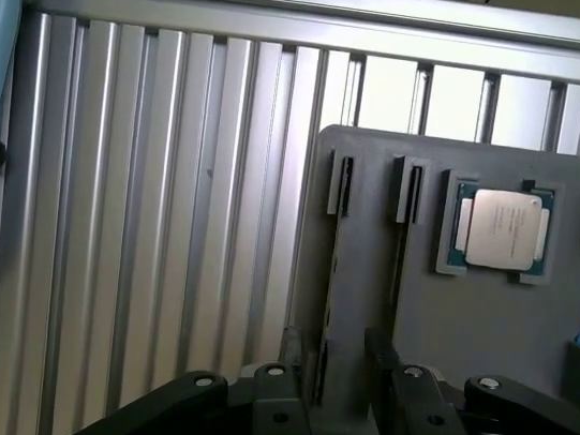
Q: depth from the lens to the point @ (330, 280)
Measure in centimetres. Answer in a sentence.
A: The distance from the camera to the point @ (330, 280) comes out to 22.8 cm.
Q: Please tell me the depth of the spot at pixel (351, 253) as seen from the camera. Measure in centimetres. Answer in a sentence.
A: From the lens, the spot at pixel (351, 253) is about 24.2 cm away.
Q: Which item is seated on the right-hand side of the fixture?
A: A computer processor
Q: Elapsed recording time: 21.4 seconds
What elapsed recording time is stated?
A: The stated elapsed recording time is 21.4 seconds.
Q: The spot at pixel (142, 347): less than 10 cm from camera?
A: No
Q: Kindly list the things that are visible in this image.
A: A processor, a dark grey fixture with slots, a ridged metal surface and black gripper parts are visible.
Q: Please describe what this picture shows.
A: The picture shows a computer processor held in a dark grey fixture on a ridged metal surface, with black gripper parts visible along the bottom edge.
